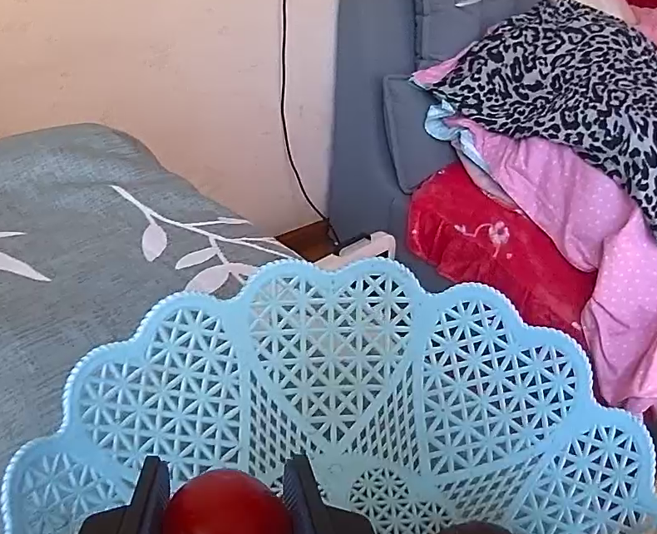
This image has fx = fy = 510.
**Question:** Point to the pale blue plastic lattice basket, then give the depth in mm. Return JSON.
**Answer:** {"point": [315, 358], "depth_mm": 204}

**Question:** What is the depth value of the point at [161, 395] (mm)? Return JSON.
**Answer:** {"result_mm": 176}

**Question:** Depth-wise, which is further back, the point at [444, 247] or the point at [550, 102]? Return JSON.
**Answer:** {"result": "point at [444, 247]"}

